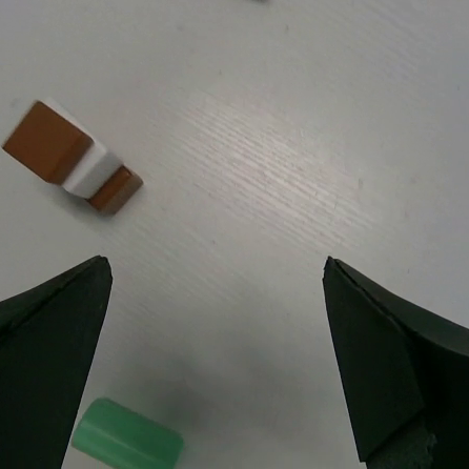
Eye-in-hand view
1. From where this photo was taken, how far away is the smooth green cylindrical block?
9.2 inches
2. Could you work out how far sideways the hand has to go to line up with the smooth green cylindrical block?
2.3 inches left
